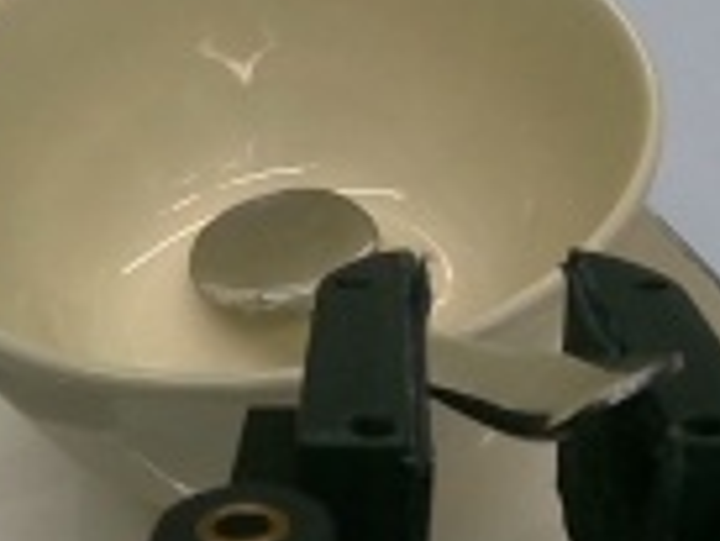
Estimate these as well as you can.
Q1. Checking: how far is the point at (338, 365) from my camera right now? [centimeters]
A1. 8.6

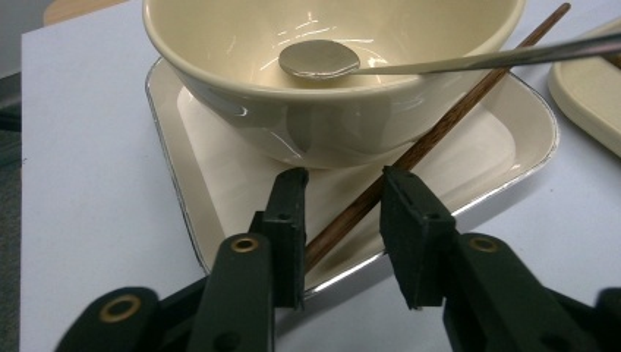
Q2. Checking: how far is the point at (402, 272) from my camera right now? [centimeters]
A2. 7.9

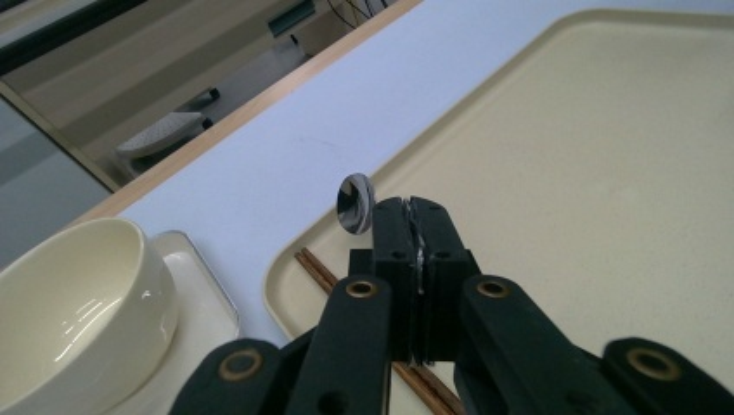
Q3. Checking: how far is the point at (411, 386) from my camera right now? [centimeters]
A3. 17.6

